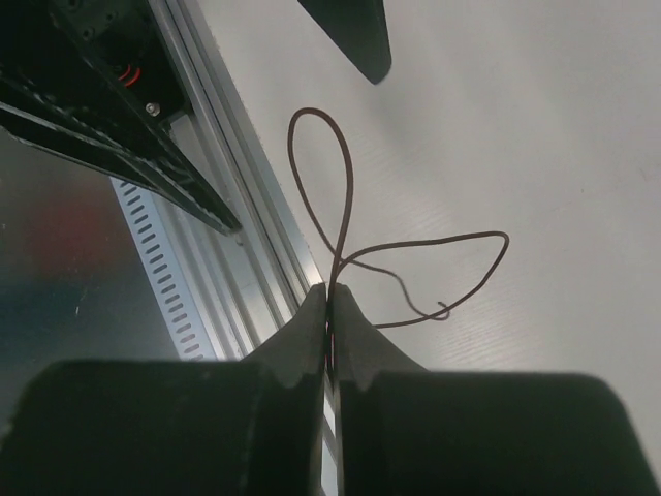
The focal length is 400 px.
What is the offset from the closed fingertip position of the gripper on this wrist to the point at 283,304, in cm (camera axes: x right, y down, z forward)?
(-4.4, 3.0, 22.6)

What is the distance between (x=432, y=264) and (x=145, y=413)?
329 millimetres

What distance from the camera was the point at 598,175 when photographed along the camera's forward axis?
316 mm

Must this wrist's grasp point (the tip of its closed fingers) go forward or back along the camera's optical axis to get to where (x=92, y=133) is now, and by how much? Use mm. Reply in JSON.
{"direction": "back", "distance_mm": 28}

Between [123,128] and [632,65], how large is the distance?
37.4 centimetres

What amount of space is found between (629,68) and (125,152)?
1.219ft

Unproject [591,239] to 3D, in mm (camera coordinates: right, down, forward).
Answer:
(205, -11, 316)

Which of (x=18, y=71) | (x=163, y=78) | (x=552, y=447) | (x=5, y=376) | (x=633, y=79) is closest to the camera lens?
(x=552, y=447)

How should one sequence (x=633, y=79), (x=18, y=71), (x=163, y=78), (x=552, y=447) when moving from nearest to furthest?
(x=552, y=447) < (x=18, y=71) < (x=633, y=79) < (x=163, y=78)

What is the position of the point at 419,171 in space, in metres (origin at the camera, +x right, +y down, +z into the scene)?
(0.076, -0.071, 0.349)

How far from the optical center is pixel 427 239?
34.6 cm

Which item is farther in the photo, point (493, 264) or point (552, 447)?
point (493, 264)

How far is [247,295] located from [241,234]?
5.9cm

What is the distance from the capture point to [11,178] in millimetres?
459

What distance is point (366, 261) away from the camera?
35.8 centimetres

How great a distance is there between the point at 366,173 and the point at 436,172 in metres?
0.061

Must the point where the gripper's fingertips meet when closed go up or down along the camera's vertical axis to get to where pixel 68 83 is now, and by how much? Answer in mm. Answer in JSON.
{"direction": "up", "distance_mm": 63}

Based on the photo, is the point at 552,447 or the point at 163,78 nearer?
the point at 552,447

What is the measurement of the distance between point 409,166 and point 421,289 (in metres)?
0.107

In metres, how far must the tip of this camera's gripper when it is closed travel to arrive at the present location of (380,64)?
0.098

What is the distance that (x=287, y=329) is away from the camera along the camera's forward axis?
10.1 centimetres

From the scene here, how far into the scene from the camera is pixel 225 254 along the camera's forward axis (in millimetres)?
390

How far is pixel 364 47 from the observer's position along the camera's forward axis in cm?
16.1

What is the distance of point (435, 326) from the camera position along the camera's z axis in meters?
0.342

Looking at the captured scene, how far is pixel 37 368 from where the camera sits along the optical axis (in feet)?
1.445

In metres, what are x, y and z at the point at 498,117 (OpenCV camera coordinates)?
(0.140, -0.114, 0.335)

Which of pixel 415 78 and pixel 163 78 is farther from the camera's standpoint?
pixel 163 78
